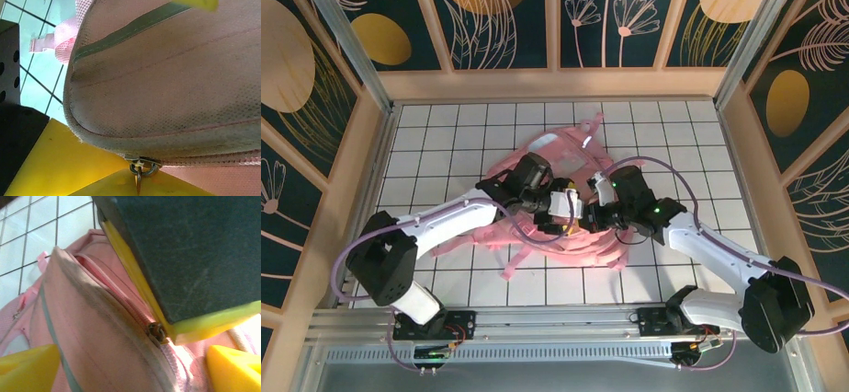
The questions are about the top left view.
more remote of the spot at (32, 145) and the spot at (130, 86) ... The spot at (32, 145)
the spot at (35, 54) compared to the spot at (190, 194), nearer ... The spot at (190, 194)
the spot at (51, 8) camera distance ... 411 millimetres
Euclidean the spot at (130, 86)–the spot at (39, 128) ... 66 millimetres
depth reading for the spot at (80, 153) ... 127 millimetres
depth to the spot at (39, 128) ... 136 millimetres
the spot at (190, 194) distance from the spot at (80, 153) ... 73 millimetres
